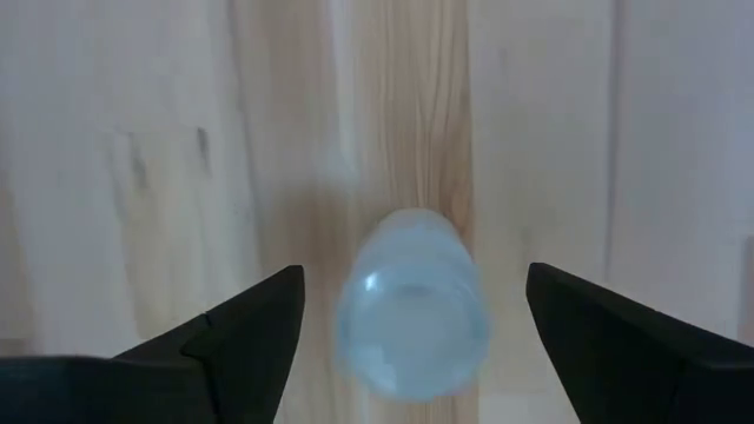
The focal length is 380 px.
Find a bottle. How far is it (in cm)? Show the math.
Location: (411, 307)
Edge pixels: (337, 305), (484, 305)
Span in pixels = 484 − 337 = 147 px
Actual span ≈ 2.9 cm
Distance from the camera = focal length × actual span ÷ span in pixels = 380 × 2.9 ÷ 147 = 7.5 cm
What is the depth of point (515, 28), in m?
0.119
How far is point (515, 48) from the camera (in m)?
0.120
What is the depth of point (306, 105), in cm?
13.0
